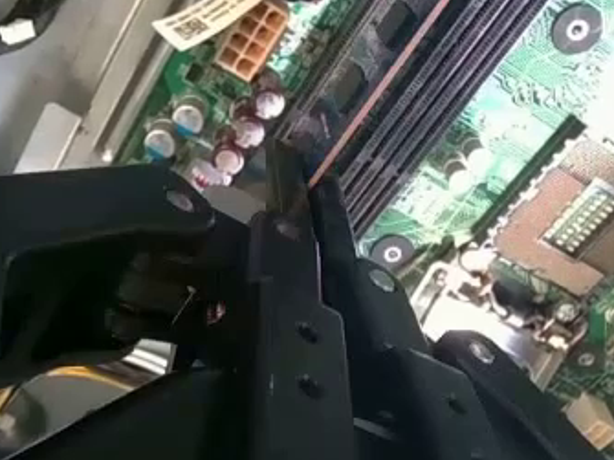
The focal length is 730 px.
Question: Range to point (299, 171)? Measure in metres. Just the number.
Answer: 0.149

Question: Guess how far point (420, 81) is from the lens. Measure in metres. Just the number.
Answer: 0.175

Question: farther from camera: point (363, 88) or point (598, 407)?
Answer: point (598, 407)

